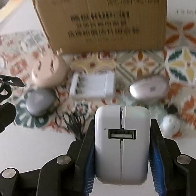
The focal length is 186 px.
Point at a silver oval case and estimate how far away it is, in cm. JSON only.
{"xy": [148, 89], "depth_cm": 27.1}
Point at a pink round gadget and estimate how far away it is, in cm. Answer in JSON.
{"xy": [49, 68], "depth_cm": 31.6}
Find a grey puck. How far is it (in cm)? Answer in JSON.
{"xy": [40, 100], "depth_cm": 28.0}
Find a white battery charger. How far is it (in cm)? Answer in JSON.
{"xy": [94, 86], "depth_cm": 31.2}
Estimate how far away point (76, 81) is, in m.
0.311
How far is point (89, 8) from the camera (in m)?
0.288
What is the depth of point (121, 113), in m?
0.091
